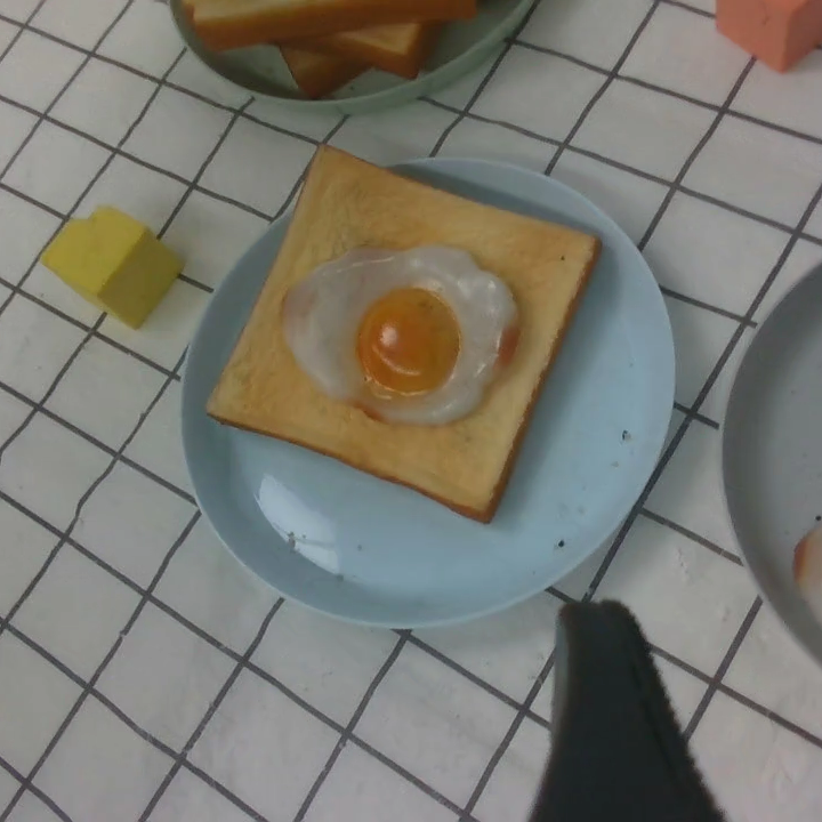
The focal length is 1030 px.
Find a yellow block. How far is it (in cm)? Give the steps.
Pixel: (106, 255)
Edge pixels: (65, 224), (162, 297)
Span in pixels = sqrt((162 - 65)**2 + (297 - 224)**2) = 121 px
Actual span ~ 5.0 cm
Depth = focal length * actual span / span in pixels = 1030 * 5.0 / 121 = 42.6 cm
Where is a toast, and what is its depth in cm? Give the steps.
Pixel: (365, 207)
Edge pixels: (268, 273), (541, 383)
Span in pixels = sqrt((541 - 268)**2 + (383 - 273)**2) = 294 px
Actual span ~ 11.7 cm
Depth = focal length * actual span / span in pixels = 1030 * 11.7 / 294 = 41.0 cm
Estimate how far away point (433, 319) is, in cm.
38.2
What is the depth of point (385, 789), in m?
0.355
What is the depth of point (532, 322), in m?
0.380
